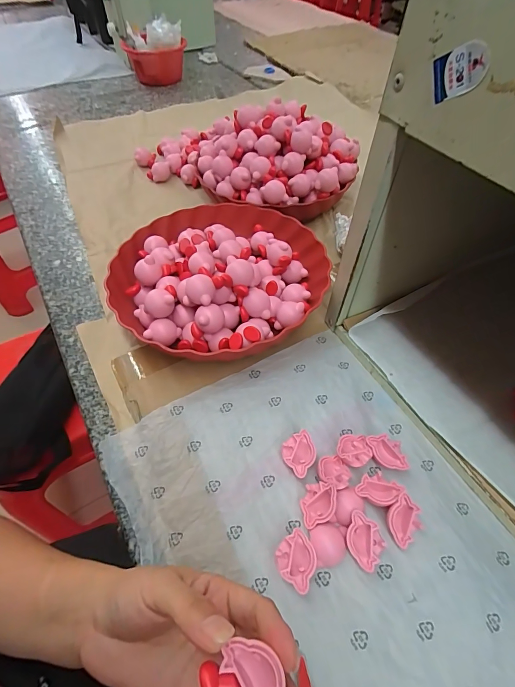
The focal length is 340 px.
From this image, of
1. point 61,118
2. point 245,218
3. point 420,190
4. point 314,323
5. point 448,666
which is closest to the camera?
point 448,666

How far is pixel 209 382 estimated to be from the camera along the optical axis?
0.34m

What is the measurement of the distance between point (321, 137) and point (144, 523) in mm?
538

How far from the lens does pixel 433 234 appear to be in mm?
339

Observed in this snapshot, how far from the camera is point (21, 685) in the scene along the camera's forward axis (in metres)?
0.23

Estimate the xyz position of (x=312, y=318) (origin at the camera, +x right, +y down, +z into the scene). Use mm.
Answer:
(62, -28, 387)

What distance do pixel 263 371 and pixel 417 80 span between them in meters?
0.25

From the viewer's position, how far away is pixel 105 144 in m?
0.69

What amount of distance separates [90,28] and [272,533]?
4.943 ft

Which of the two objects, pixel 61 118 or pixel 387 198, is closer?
pixel 387 198

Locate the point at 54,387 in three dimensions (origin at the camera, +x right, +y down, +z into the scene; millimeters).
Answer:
(-332, 72, 564)

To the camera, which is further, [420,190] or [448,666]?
[420,190]

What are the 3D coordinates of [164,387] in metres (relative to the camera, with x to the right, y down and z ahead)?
(-0.092, 0.043, 0.342)

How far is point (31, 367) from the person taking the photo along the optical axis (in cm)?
57.4

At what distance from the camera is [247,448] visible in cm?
30.1

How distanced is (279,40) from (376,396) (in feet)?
4.42

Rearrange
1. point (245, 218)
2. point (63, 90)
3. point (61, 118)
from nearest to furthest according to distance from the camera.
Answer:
point (245, 218) < point (61, 118) < point (63, 90)

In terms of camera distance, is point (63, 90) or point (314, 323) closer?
point (314, 323)

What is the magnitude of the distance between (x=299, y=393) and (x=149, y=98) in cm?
89.2

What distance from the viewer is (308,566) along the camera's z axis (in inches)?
9.69

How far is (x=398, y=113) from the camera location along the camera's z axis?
0.21m

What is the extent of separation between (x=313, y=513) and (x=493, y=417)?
187 millimetres

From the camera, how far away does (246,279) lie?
0.35 meters
